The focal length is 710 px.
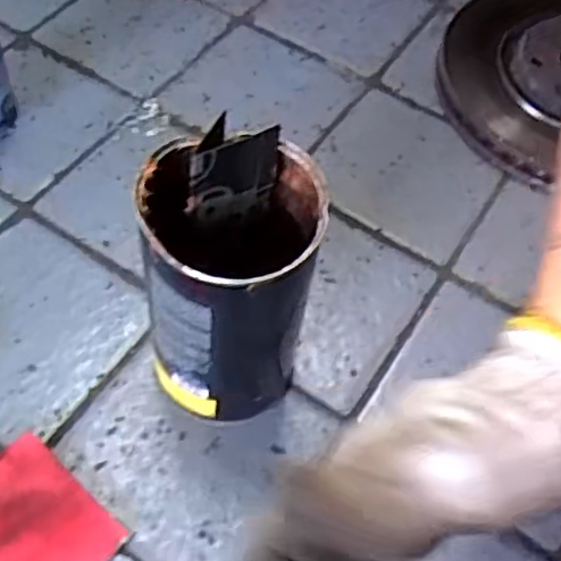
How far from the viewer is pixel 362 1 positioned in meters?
0.76

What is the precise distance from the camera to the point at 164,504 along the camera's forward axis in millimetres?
454

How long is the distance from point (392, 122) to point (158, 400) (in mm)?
344

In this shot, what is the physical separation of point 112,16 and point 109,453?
0.45m

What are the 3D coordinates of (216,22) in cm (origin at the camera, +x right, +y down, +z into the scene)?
(-6.6, -26.7, 72.7)

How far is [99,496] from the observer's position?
1.481 ft

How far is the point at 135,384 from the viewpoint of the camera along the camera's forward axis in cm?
49.8

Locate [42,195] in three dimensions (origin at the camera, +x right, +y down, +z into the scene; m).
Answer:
(-0.198, -0.071, 0.582)

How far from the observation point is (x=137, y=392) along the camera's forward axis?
0.49 meters

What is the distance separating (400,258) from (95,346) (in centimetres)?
24.9

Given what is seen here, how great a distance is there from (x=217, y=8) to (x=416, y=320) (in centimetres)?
40.2

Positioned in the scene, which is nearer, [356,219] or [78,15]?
[356,219]

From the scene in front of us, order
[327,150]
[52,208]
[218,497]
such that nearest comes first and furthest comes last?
[218,497] → [52,208] → [327,150]

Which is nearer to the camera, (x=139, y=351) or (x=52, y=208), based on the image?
(x=139, y=351)

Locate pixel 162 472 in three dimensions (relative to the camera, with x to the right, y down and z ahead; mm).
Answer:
(-77, 125, 465)

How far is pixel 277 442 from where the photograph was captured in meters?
0.49

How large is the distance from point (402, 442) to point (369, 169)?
1.362ft

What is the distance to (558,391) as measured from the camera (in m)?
0.27

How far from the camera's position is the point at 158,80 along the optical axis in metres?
0.67

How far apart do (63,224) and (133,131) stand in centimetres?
11.9

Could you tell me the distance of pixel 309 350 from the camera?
1.724ft

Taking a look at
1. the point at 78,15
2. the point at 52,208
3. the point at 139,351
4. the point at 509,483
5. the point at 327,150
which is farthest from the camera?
the point at 78,15

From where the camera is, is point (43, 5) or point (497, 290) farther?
point (43, 5)
